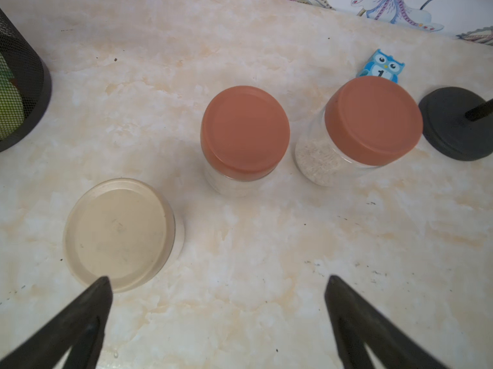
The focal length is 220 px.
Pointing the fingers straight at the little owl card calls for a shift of 263 millimeters to the right and 73 millimeters up.
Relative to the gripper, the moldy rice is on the right.
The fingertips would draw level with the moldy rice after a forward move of 168 millimeters.
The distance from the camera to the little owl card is 348 millimeters.
